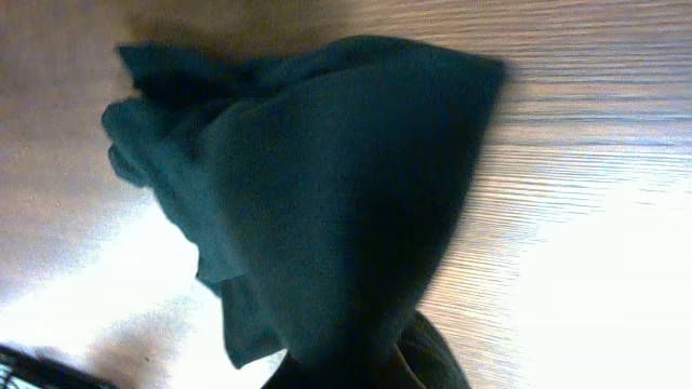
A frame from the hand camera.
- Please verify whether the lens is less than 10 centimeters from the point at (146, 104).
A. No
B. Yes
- A. No
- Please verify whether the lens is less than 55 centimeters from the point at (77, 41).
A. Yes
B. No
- A. Yes
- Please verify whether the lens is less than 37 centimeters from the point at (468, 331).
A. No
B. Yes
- B. Yes
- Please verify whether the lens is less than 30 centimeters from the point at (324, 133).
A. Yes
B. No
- A. Yes
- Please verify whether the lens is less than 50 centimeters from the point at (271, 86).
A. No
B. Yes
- B. Yes
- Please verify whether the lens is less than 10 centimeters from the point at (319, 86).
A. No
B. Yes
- A. No
